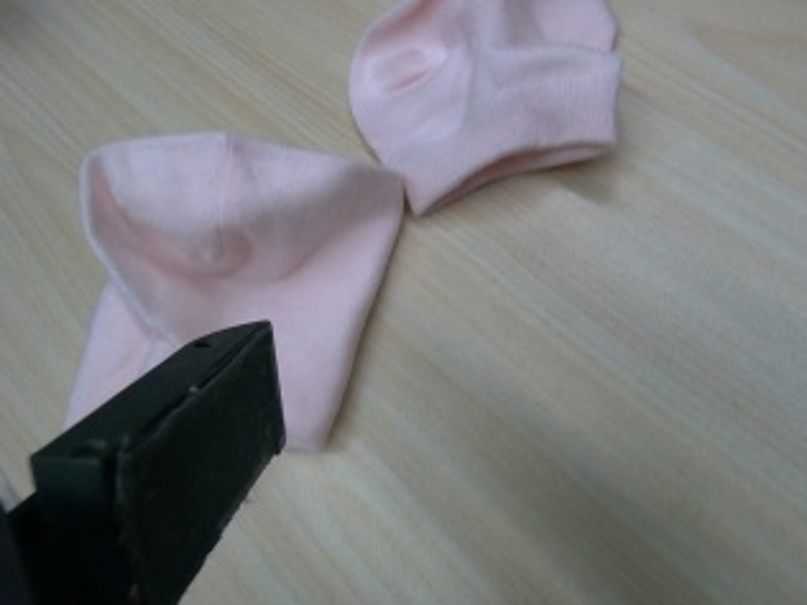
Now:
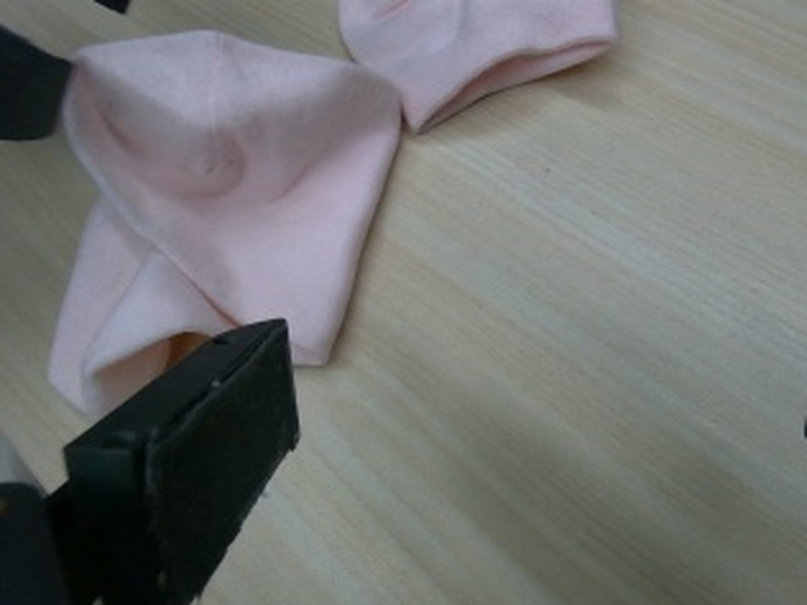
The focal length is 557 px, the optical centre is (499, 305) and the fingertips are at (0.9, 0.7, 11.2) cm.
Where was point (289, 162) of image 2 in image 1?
[294, 250]
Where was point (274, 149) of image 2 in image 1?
[280, 241]
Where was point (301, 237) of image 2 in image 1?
[303, 321]
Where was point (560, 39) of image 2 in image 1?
[562, 139]
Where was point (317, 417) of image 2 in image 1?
[312, 500]
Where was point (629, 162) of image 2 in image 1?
[623, 261]
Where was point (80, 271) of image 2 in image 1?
[92, 350]
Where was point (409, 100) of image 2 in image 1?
[413, 188]
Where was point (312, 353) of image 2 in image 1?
[309, 440]
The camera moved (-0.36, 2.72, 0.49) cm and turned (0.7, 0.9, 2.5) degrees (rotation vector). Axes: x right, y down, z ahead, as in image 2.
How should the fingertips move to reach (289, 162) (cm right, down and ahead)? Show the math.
Same point in image 1: (294, 250)
Lens distortion: small
With the camera's turn undone = (294, 250) rotated by (-0.7, -0.9, -2.5) degrees = (282, 266)
Disparity in y = 266 - 162 = 104 px
Pixels from centre = 266 - 305 = -39 px
Depth = (focal length * move down - pixels from centre * move ahead) / disparity = (557 * 2.72 - (-39) * 0.49) / 104 = (1515.04 - (-19.11)) / 104 = 1534.15 / 104 = 14.8 cm
Right of the camera = (x - centre x) * depth / focal length = (289 - 499) * 14.8 / 557 = -5.6 cm
Down from the camera = (y - centre y) * depth / focal length = (162 - 305) * 14.8 / 557 = -3.8 cm
From the fingertips = (right, down, depth) - fingertips = (-5.6, -3.8, 14.8) - (0.9, 0.7, 11.2) = (-6.5, -4.5, 3.6) cm
If I closed now, would that point be between the fingertips? no
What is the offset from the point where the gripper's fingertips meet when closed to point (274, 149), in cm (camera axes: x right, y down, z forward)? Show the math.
Same point in image 1: (280, 241)
Lens distortion: small
With the camera's turn undone = (280, 241) rotated by (-0.7, -0.9, -2.5) degrees = (268, 257)
Disparity in y = 257 - 149 = 108 px
Pixels from centre = 257 - 305 = -48 px
Depth = (focal length * move down - pixels from centre * move ahead) / disparity = (557 * 2.72 - (-48) * 0.49) / 108 = (1515.04 - (-23.52)) / 108 = 1538.56 / 108 = 14.2 cm
Right of the camera = (x - centre x) * depth / focal length = (274 - 499) * 14.2 / 557 = -5.7 cm
Down from the camera = (y - centre y) * depth / focal length = (149 - 305) * 14.2 / 557 = -4.0 cm
From the fingertips = (right, down, depth) - fingertips = (-5.7, -4.0, 14.2) - (0.9, 0.7, 11.2) = (-6.6, -4.7, 3.0) cm
If I closed now, would that point be between the fingertips? no
